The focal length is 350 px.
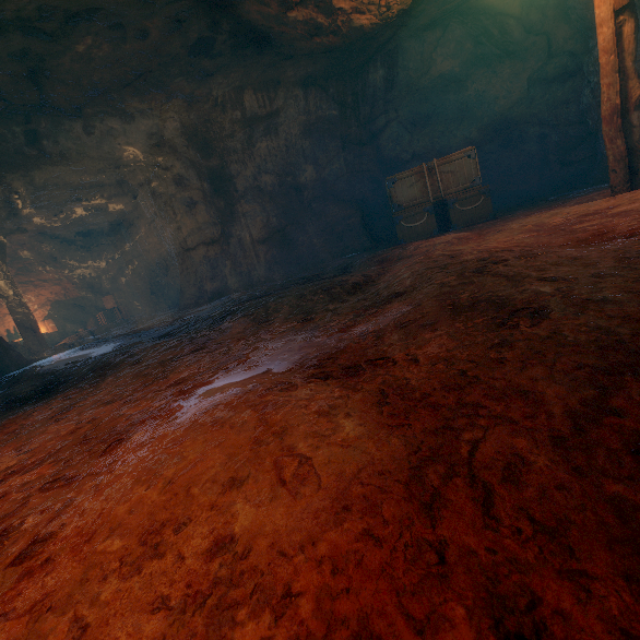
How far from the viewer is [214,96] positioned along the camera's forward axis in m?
9.34

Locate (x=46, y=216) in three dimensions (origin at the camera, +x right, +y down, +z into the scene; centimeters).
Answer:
(-987, -371, 1256)

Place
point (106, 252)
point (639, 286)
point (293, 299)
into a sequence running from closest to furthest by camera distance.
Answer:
point (639, 286), point (293, 299), point (106, 252)

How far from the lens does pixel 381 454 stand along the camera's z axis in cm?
118

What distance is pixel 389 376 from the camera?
176 centimetres

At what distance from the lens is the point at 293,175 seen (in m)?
12.1

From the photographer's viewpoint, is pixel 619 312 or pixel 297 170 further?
pixel 297 170

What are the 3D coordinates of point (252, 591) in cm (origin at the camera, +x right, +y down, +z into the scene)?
(-17, 69, 86)

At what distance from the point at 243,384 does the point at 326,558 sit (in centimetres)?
127

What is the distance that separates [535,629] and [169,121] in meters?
11.4

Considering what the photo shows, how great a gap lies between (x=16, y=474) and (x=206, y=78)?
9283 mm

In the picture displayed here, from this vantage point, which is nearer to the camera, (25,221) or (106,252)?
(25,221)

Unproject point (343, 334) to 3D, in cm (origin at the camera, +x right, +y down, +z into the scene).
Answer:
(18, 12, 274)

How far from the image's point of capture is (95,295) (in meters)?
16.8

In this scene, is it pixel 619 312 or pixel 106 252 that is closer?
pixel 619 312

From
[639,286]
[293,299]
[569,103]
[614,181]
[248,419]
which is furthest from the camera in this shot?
[569,103]

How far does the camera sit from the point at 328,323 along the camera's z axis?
328 centimetres

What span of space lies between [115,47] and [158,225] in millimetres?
5300

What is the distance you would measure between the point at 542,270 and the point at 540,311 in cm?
93

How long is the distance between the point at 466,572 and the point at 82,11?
8.21m

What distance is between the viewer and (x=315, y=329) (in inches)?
126

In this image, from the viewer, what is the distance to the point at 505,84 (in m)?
10.1

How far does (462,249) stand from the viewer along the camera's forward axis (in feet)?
14.5
